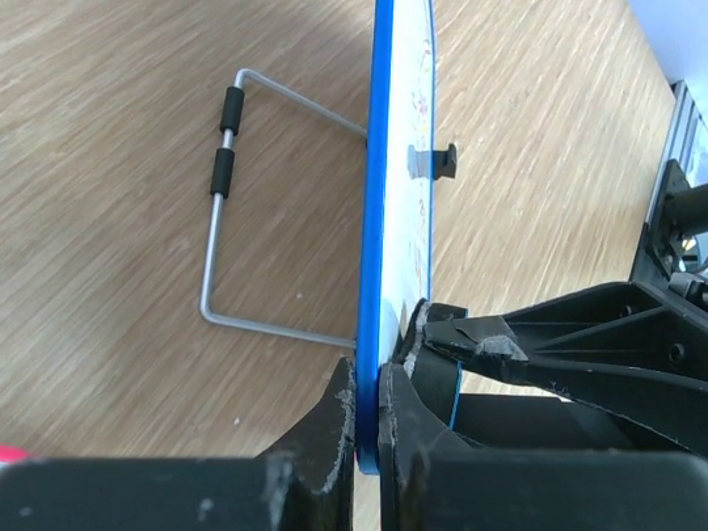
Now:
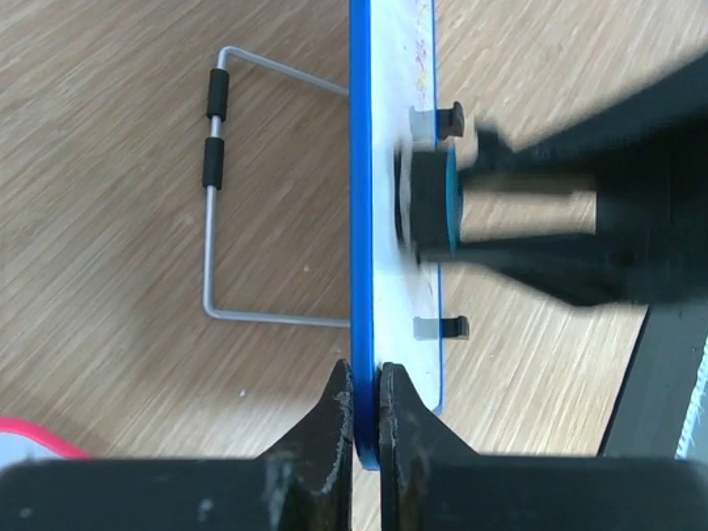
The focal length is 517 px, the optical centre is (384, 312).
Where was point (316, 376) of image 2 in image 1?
[309, 404]
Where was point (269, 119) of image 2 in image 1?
[263, 149]
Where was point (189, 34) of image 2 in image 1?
[187, 64]
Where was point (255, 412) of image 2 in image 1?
[248, 440]
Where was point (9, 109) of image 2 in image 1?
[7, 129]
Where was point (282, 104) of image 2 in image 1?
[276, 135]
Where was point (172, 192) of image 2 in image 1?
[169, 216]
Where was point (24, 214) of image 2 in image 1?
[18, 234]
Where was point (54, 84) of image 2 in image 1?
[53, 106]
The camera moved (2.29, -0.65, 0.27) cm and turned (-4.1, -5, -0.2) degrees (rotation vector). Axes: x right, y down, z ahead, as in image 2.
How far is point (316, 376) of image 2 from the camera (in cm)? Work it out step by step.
Match in image 1: (309, 404)
Lens distortion: small
Corrected for the turn = (309, 404) rotated by (4.1, 5, 0.2) degrees = (355, 365)
Disparity in x = 355 − 316 = 39 px
Pixels from centre = 355 − 384 = -29 px
Depth = (focal length × move right − pixels from centre × move ahead) / disparity = (517 × 2.29 − (-29) × 0.27) / 39 = (1183.93 − (-7.83)) / 39 = 1191.76 / 39 = 30.6 cm
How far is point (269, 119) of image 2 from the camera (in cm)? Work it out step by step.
Match in image 1: (263, 149)
Lens distortion: small
Corrected for the turn = (263, 149) rotated by (4.1, 5, 0.2) degrees = (308, 110)
Disparity in x = 308 − 269 = 39 px
Pixels from centre = 308 − 384 = -76 px
Depth = (focal length × move right − pixels from centre × move ahead) / disparity = (517 × 2.29 − (-76) × 0.27) / 39 = (1183.93 − (-20.52)) / 39 = 1204.45 / 39 = 30.9 cm
